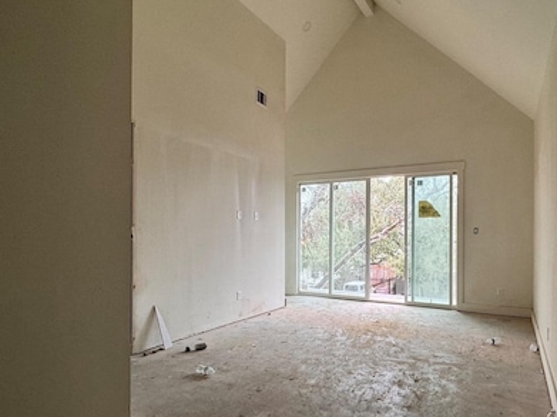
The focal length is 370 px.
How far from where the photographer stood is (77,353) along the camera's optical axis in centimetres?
178

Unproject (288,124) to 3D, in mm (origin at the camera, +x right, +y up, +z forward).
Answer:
(233, 1466, 6817)

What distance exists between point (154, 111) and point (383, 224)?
3647mm

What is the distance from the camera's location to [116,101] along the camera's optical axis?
6.54 feet

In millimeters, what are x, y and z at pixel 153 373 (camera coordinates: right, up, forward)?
(-979, -1337, 3017)

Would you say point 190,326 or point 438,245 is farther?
point 438,245

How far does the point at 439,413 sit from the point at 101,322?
6.44 ft

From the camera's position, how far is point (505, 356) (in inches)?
120

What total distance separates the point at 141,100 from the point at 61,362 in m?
2.59

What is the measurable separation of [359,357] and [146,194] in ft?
8.15

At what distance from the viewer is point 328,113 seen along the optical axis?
6.40 metres

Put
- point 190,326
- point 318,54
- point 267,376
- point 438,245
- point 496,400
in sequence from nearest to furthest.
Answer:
1. point 496,400
2. point 267,376
3. point 190,326
4. point 438,245
5. point 318,54

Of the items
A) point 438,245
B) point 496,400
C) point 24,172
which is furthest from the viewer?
point 438,245

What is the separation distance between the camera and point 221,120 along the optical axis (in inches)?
180

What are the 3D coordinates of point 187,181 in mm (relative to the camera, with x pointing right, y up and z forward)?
(-930, 261, 4113)

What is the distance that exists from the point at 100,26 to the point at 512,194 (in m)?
4.89

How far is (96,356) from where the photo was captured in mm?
1840

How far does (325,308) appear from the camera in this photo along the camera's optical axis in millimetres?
5393

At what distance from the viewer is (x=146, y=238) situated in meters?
3.65

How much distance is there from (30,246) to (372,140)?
510 centimetres

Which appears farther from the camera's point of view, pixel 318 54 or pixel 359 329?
pixel 318 54

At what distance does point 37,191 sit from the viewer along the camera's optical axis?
1.69m

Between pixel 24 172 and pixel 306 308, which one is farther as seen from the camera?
pixel 306 308
